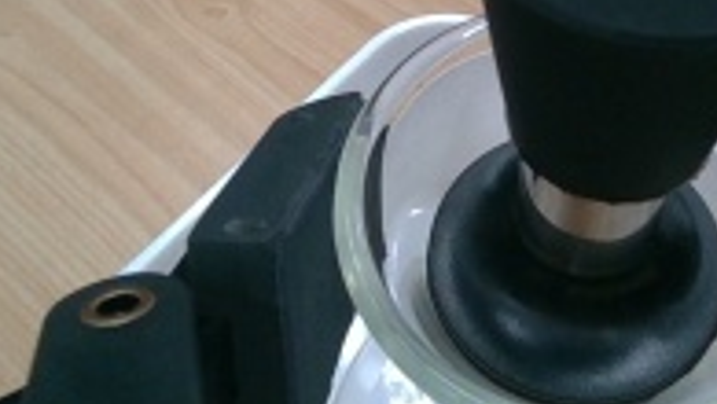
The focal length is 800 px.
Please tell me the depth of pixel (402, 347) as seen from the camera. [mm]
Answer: 80
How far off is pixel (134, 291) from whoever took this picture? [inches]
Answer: 2.9
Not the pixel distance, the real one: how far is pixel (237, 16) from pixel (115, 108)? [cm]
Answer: 6.1
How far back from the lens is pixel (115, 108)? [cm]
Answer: 32.3
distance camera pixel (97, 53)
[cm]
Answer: 33.9
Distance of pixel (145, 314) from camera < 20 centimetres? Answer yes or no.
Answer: Yes.
